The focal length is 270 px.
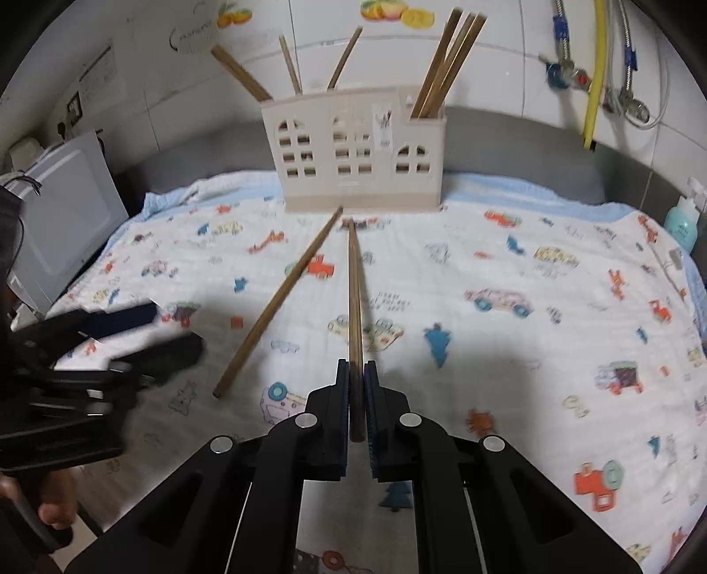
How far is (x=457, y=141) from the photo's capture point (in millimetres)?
315

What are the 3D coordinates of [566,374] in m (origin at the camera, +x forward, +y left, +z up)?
(0.137, -0.145, -0.050)

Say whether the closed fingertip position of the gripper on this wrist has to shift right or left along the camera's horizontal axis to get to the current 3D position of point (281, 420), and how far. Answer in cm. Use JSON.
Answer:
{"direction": "left", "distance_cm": 4.3}

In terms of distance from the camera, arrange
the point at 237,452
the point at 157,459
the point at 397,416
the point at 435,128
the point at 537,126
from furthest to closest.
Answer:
the point at 537,126 > the point at 435,128 > the point at 157,459 > the point at 397,416 > the point at 237,452

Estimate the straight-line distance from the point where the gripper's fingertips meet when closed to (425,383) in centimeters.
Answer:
4.9

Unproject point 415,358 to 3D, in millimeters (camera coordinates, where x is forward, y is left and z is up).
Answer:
(163, -39, -36)

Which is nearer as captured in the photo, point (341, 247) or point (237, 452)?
point (237, 452)

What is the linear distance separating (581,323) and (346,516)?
21.6cm

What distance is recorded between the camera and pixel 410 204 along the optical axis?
0.289m

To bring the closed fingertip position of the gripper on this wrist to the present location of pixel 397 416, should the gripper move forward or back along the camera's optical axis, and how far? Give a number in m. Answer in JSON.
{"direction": "back", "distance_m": 0.045}

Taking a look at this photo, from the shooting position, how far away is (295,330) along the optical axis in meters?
0.191

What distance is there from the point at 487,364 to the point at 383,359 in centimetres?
6.7

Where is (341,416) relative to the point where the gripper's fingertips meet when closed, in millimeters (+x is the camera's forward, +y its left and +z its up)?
(-48, 5, -1)

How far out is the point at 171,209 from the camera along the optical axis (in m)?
0.417

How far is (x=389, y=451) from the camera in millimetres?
70

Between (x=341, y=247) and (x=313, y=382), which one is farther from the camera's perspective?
(x=341, y=247)

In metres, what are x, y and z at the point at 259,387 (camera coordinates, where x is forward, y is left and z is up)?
(0.161, 0.060, -0.056)

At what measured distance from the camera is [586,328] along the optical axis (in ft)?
0.517

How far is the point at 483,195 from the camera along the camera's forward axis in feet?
1.033

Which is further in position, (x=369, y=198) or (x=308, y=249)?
(x=369, y=198)

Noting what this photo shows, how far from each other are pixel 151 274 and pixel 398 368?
304mm

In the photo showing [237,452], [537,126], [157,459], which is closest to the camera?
[237,452]

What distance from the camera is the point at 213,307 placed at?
0.216 meters

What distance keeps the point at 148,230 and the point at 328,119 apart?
36.9 centimetres

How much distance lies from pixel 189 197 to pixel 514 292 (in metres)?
0.512

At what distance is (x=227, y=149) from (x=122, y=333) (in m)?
0.359

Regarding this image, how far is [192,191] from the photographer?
401 mm
